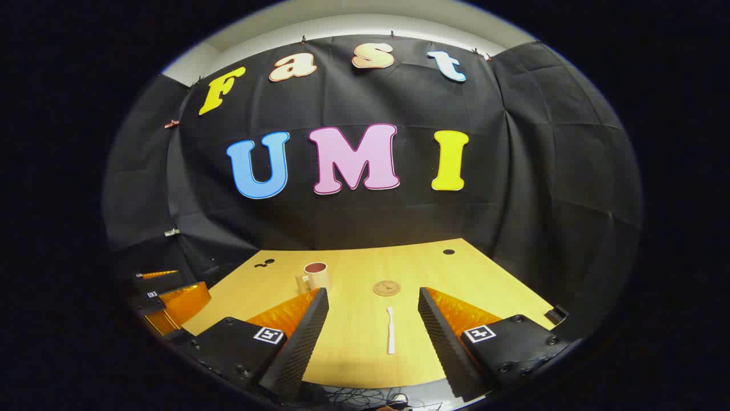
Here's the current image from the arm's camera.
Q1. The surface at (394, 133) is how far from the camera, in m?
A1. The surface at (394, 133) sits about 0.689m away.

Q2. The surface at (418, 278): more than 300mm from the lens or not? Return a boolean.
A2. True

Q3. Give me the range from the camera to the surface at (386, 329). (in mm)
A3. About 360mm from the camera.

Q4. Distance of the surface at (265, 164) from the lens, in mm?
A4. That's 679mm.

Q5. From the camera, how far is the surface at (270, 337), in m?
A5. The depth is 0.062m.

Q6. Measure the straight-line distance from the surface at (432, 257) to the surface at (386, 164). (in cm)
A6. Straight line: 48.5cm.

